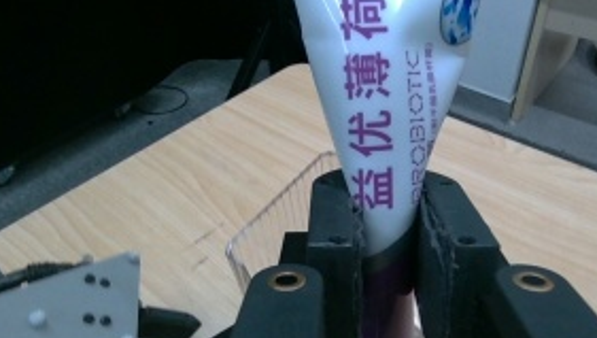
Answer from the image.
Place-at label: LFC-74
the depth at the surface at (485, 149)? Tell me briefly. Around 0.457 metres.
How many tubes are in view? one
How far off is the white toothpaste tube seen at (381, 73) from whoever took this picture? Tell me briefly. Maybe 0.078 metres.
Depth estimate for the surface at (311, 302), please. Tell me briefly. 0.065 metres.
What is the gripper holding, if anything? a white tube with purple writing
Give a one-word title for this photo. Grasp
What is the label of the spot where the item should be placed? LFC-74
